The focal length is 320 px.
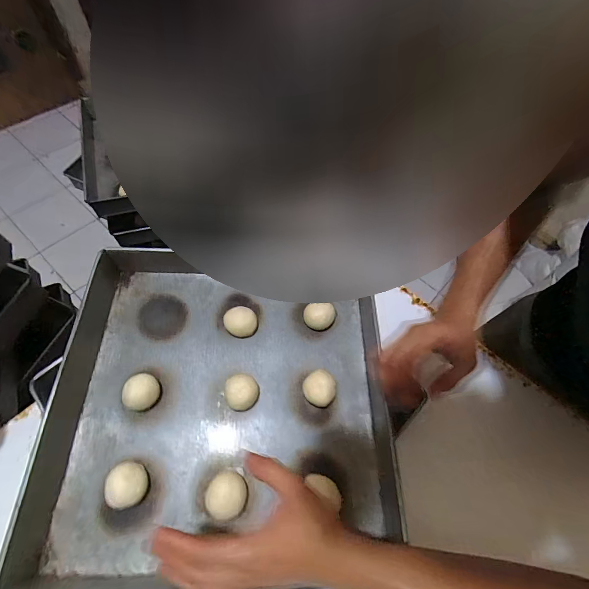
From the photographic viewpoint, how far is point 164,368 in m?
0.47

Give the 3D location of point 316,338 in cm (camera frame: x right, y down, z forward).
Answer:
(3.5, 7.0, 51.1)

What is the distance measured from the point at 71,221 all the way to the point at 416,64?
1.55 meters

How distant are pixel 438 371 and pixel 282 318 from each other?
0.25m

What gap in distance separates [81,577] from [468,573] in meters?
0.40

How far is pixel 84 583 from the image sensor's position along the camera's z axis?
0.36 metres

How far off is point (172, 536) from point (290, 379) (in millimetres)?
242

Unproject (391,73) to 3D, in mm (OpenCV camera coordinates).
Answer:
(217, -495, 728)

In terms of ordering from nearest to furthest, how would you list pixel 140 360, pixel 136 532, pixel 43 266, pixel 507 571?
1. pixel 507 571
2. pixel 136 532
3. pixel 140 360
4. pixel 43 266

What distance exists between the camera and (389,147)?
3.279ft

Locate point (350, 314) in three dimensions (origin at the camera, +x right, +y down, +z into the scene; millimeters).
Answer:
(92, 34, 532)

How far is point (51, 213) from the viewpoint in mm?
1490

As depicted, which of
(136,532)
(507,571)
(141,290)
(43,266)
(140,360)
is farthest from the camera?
(43,266)

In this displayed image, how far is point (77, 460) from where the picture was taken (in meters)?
0.41

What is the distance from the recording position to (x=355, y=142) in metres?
0.92

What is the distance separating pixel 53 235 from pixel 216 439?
5.000 feet

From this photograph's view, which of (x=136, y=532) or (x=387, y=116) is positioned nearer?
(x=136, y=532)

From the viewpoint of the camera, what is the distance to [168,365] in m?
0.47

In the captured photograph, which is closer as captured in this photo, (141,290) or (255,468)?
(255,468)

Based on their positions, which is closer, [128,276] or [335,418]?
[335,418]

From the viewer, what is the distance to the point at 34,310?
54.8cm

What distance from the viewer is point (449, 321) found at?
1.245 feet

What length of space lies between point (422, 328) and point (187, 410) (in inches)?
13.05
